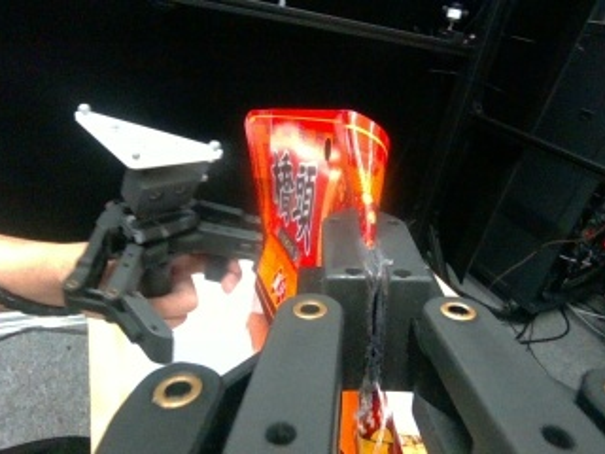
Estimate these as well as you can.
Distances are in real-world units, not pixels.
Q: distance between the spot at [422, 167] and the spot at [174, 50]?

103.9 centimeters

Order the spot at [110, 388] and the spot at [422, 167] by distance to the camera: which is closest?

the spot at [110, 388]

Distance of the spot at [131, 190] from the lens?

26.3 centimeters

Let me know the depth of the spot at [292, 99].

130.7 centimeters

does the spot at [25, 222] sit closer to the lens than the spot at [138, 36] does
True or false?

false

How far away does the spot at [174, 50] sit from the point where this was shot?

111.1 centimeters

